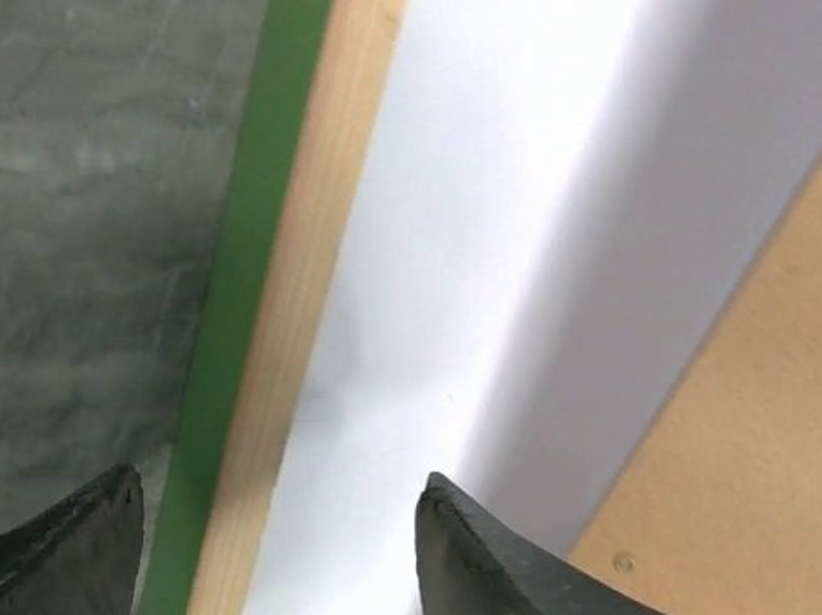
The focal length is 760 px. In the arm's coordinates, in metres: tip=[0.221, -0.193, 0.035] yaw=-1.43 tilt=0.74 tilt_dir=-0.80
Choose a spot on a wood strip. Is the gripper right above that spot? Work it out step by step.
Wood strip: at (268, 416)
Where the gripper would land: (255, 464)
Gap right in the image ~ 0.003 m
Gap up in the image ~ 0.011 m
Image right, in the arm's axes = (cos(yaw), sin(yaw)) = (cos(-1.43), sin(-1.43)) = (0.140, -0.990)
Image up, in the arm's axes = (-sin(yaw), cos(yaw)) = (0.990, 0.140)
Move = gap right * image right + gap up * image up = 0.003 * (0.140, -0.990) + 0.011 * (0.990, 0.140) = (0.011, -0.001) m
Goal = tip + move = (0.221, -0.193) + (0.011, -0.001) = (0.232, -0.194) m
Length of the move = sqrt(0.011**2 + (-0.001)**2) = 0.011 m
Lined up (within 0.02 m)? 0.011 < 0.02, so yes
